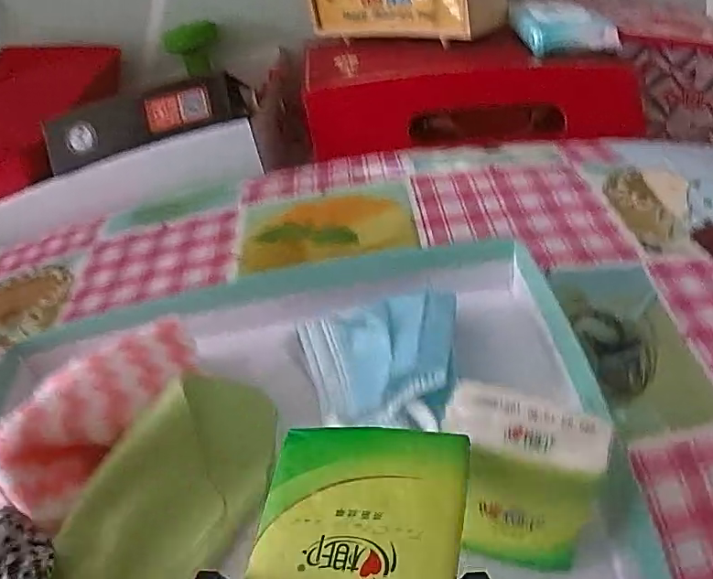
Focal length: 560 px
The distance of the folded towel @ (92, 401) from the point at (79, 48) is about 66 cm.
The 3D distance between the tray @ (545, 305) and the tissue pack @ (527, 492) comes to 12 cm.
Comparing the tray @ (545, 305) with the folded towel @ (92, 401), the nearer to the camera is the folded towel.
